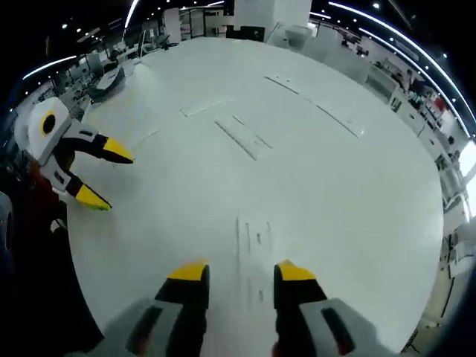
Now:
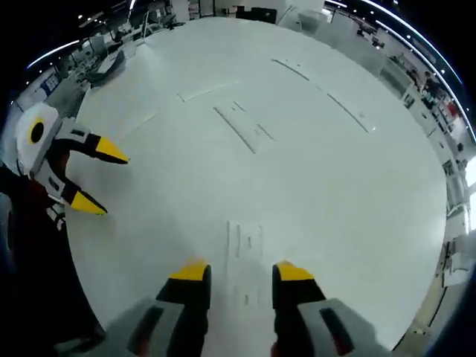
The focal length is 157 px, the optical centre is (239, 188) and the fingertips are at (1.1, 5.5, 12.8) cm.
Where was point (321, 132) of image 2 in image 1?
[313, 139]
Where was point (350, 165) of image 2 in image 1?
[343, 166]
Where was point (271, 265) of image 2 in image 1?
[273, 265]
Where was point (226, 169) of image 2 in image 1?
[230, 174]
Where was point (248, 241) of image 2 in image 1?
[257, 237]
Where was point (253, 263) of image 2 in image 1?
[263, 260]
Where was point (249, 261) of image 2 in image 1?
[259, 258]
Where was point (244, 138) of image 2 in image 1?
[245, 148]
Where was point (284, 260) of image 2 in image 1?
[285, 260]
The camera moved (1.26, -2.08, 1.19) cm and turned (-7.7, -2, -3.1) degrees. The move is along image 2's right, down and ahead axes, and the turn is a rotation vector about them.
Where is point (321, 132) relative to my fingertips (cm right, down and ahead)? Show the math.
Same point in image 1: (313, 139)
Lens distortion: too large to triangulate
Depth by eye ≈ 20.0 cm
Right of the camera ≈ 12.3 cm
Down from the camera ≈ -8.5 cm
From the fingertips = (right, down, depth) - fingertips = (12.3, -8.5, 20.0) - (1.1, 5.5, 12.8) = (11.2, -14.0, 7.2) cm
If I closed now, would that point be between the fingertips? no
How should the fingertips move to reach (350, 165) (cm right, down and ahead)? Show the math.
Same point in image 1: (343, 166)
Lens distortion: too large to triangulate
Depth by eye ≈ 18.1 cm
Right of the camera ≈ 15.8 cm
Down from the camera ≈ -3.3 cm
From the fingertips = (right, down, depth) - fingertips = (15.8, -3.3, 18.1) - (1.1, 5.5, 12.8) = (14.7, -8.8, 5.3) cm
If I closed now, would that point be between the fingertips? no
